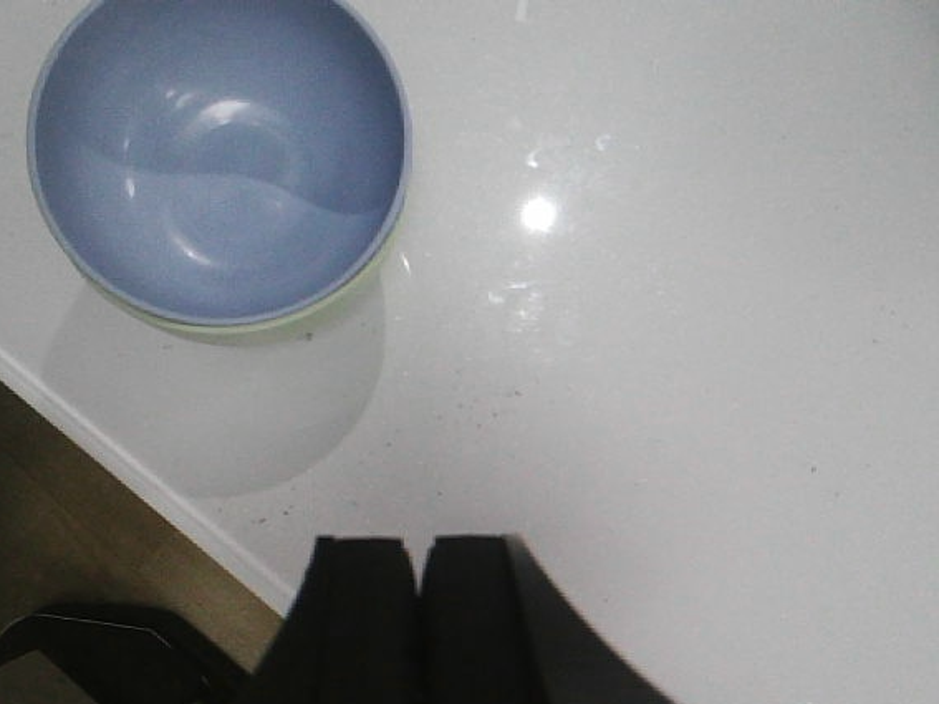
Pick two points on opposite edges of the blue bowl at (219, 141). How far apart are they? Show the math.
Physical size ≈ 13.3 cm
Edges: (30, 164), (408, 164)
Size in the image = 408 - 30 = 378 px
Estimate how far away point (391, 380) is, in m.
0.340
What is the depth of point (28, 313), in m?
0.350
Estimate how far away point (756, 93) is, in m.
0.391
